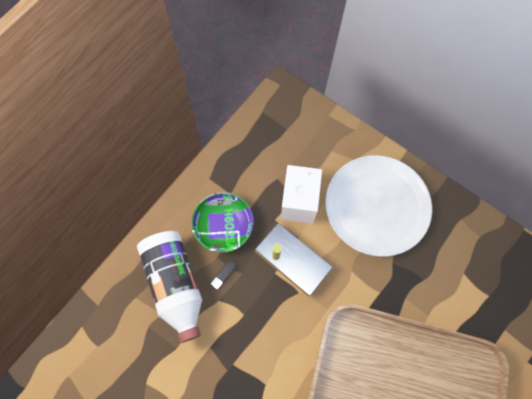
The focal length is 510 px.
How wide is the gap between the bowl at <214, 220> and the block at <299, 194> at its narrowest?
4.3 centimetres
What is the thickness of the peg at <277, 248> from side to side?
1.2 centimetres
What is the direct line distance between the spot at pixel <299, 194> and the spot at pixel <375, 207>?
13.5 centimetres
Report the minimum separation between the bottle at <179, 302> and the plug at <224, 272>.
2.5 centimetres
